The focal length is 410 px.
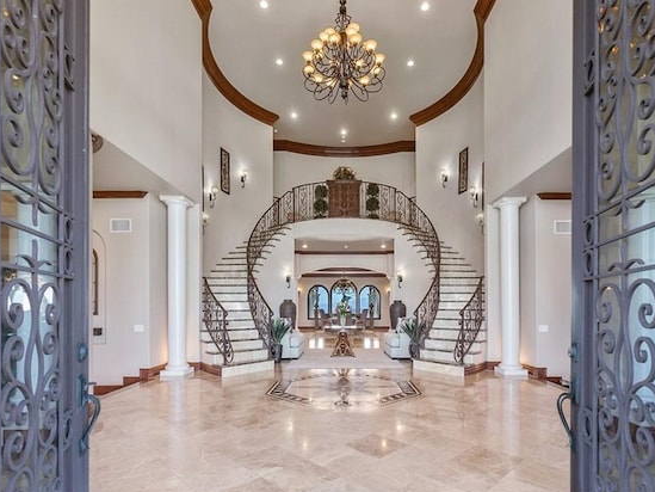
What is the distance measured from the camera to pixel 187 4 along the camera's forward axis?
8.17m

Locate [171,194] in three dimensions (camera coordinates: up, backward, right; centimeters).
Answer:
(99, -803, -297)

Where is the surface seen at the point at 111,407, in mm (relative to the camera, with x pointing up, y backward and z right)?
(-2300, -6025, -3056)

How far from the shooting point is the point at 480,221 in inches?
437

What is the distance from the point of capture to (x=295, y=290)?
14287mm

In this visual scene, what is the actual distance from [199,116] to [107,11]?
11.6ft

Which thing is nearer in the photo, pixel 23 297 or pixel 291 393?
pixel 23 297

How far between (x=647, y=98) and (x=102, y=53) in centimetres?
576

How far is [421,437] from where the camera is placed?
4.62 m

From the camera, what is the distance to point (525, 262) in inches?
326

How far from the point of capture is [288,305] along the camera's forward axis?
12736 millimetres

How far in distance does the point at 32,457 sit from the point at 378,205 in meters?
14.8

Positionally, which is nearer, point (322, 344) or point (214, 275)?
point (214, 275)

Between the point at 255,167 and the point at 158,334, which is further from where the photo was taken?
the point at 255,167

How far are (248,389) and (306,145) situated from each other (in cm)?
1136

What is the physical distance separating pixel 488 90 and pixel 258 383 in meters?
7.45

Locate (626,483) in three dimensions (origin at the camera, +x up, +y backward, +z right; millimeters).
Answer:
(-855, -1426, 1081)

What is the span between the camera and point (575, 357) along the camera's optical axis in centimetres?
180

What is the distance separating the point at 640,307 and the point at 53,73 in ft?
7.94

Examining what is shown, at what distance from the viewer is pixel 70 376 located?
1.84 m

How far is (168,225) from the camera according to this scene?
8.37 metres

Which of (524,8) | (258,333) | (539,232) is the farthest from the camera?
(258,333)

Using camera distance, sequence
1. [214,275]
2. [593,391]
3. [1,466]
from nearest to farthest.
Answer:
1. [1,466]
2. [593,391]
3. [214,275]
